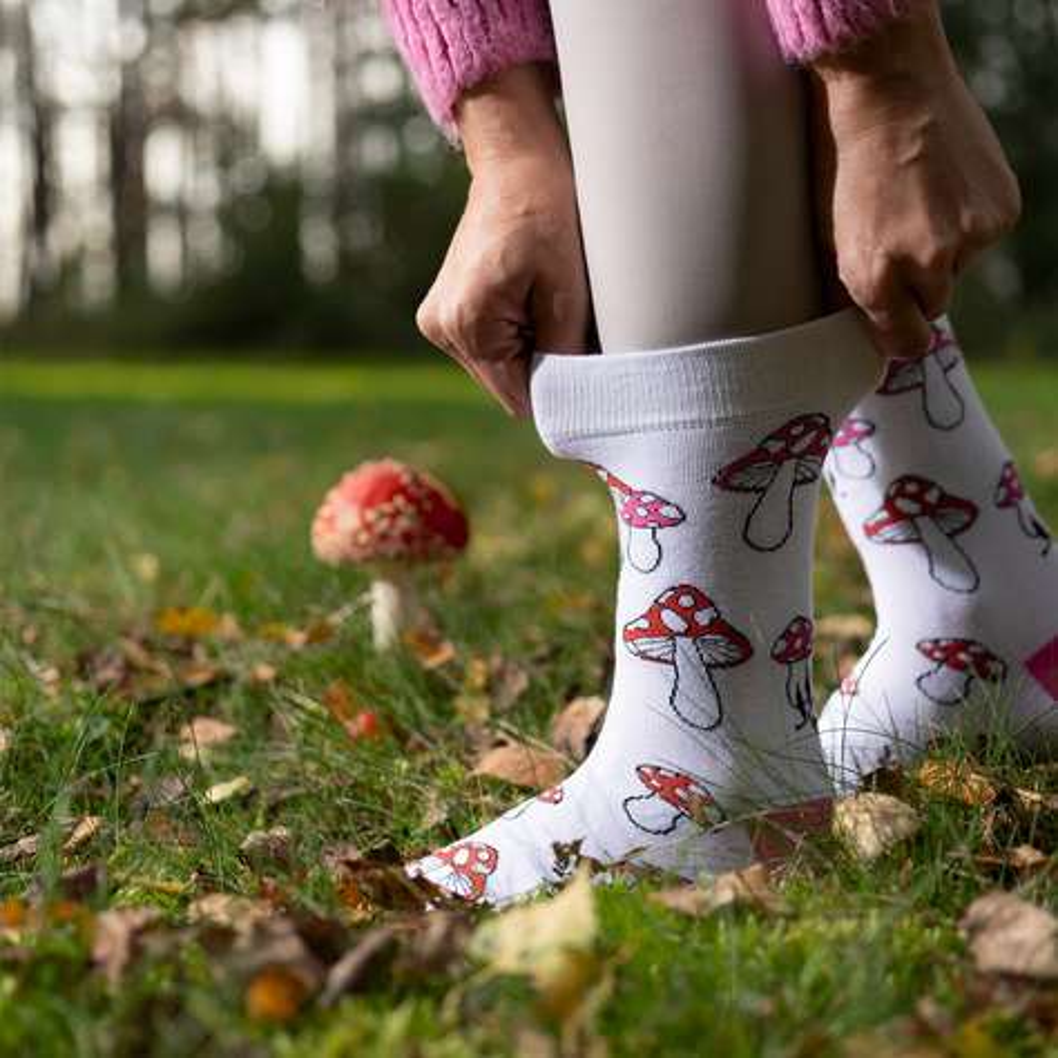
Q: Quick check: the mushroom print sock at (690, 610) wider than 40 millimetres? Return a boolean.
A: true
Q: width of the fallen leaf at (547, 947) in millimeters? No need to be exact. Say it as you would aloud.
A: forty-three millimetres
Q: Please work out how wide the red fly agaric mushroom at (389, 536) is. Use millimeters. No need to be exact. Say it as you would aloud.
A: ninety-three millimetres
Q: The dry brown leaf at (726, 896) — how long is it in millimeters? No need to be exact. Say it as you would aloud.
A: fifty-seven millimetres
